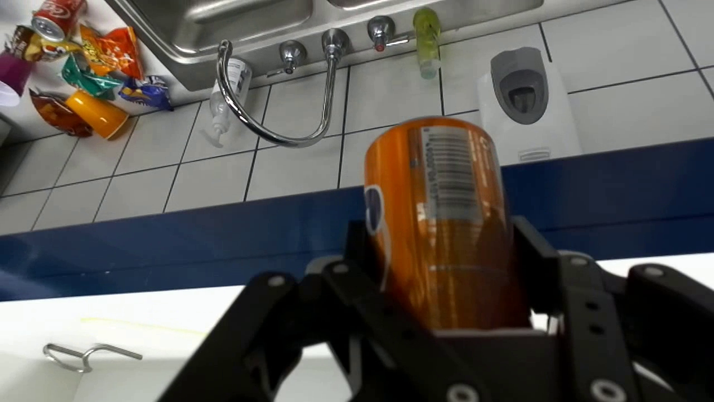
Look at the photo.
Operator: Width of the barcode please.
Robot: 0.7 in.
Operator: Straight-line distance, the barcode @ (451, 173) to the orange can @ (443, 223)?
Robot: 0.8 in.
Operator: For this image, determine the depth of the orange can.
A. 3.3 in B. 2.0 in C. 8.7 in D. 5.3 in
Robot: D
